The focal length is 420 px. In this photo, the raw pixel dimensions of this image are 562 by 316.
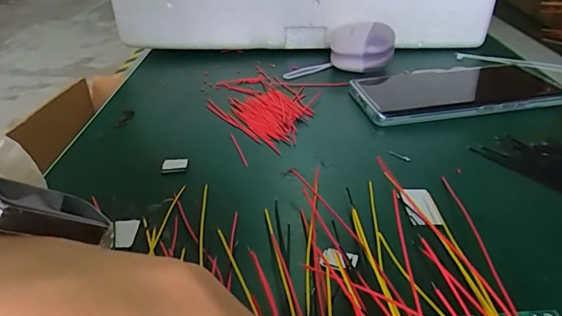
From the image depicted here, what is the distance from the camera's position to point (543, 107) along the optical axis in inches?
12.57

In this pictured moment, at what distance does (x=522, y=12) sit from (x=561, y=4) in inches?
3.59

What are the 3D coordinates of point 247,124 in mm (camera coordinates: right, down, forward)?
(-24, -25, 311)

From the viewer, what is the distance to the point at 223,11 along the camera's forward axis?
16.15 inches

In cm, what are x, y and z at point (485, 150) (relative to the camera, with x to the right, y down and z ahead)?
(13.2, -0.5, 27.2)

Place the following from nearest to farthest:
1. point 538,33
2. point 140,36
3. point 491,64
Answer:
point 491,64 < point 140,36 < point 538,33

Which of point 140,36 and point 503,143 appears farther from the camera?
point 140,36

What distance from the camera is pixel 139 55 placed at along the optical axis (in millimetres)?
2581

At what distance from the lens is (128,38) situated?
0.432 m

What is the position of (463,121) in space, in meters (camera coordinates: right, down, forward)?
(0.135, -0.027, 0.312)

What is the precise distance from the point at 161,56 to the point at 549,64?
37.6 cm

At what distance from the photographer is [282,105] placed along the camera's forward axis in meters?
0.326

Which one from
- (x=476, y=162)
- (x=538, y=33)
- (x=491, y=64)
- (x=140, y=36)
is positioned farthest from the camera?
(x=538, y=33)

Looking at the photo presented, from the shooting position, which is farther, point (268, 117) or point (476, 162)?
point (268, 117)

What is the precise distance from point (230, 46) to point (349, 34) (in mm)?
125

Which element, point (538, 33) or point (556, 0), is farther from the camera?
point (538, 33)

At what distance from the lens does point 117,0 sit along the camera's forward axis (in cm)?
41.4

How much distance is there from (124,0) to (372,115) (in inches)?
10.72

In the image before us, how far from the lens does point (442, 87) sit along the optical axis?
14.60 inches

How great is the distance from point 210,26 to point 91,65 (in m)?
2.351

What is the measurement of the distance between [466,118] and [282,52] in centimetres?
20.0

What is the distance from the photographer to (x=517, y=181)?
0.819 ft

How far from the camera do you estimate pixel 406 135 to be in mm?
302
